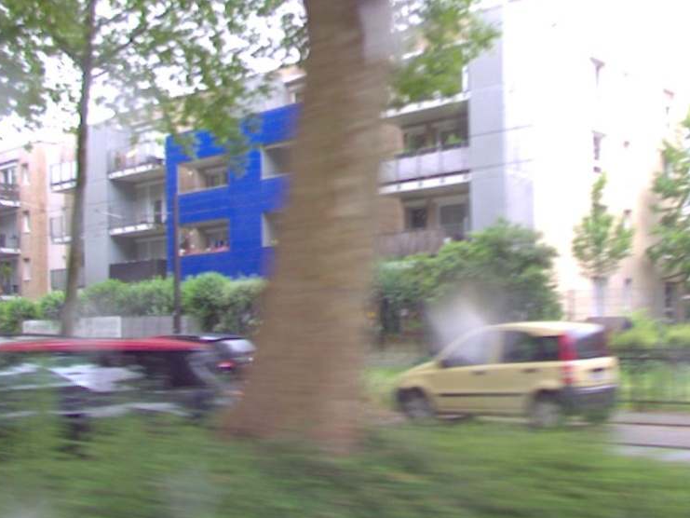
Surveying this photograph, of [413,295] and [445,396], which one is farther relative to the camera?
[413,295]

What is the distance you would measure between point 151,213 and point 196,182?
436 cm

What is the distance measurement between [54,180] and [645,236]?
3170 cm

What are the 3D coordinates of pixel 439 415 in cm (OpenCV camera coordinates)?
(68, 108, 653)

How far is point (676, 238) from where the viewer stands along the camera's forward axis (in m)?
37.6

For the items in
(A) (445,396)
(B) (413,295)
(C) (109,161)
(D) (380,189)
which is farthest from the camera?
(C) (109,161)

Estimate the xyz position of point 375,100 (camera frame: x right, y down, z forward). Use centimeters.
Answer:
(20, -99, 608)

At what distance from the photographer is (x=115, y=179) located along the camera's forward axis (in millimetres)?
48371

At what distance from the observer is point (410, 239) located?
110 ft

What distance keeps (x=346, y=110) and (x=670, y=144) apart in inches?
1390

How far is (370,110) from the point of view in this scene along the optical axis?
606cm

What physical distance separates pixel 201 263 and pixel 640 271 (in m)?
19.1

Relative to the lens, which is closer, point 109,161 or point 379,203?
point 379,203

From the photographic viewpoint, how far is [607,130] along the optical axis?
36557 mm

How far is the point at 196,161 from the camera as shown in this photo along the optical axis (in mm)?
44982

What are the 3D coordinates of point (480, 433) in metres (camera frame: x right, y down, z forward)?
(0.95, 1.19, 6.39)

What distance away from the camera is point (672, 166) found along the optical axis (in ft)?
134

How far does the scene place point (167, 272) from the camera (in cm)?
4396

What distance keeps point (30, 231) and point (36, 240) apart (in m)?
0.87

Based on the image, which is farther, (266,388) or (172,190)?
(172,190)

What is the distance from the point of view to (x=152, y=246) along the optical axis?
4798 cm

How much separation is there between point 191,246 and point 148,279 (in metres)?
3.39

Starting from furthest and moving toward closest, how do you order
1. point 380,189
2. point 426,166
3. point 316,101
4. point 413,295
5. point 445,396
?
point 380,189
point 426,166
point 413,295
point 445,396
point 316,101
